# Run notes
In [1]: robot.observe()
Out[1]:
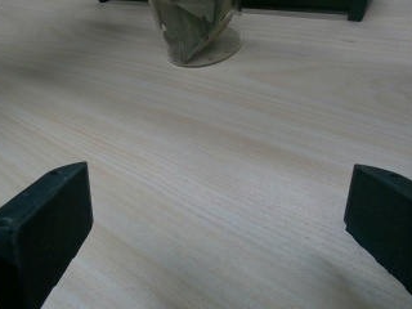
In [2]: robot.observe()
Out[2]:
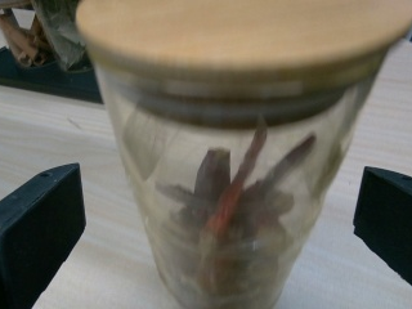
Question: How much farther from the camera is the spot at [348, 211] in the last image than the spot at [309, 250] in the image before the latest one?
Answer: 3.5 inches

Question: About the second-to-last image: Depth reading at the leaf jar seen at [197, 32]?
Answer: 7.8 inches

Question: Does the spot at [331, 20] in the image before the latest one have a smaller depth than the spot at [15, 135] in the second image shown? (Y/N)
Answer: Y

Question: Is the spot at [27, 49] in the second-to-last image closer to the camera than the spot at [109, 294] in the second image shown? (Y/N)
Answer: N

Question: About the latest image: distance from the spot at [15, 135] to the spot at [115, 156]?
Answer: 4.6 inches

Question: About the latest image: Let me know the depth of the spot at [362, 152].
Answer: 9.6 inches

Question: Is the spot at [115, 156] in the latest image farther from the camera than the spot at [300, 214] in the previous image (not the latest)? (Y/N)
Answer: Y

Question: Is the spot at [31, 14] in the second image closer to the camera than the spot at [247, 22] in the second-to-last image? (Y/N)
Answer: N

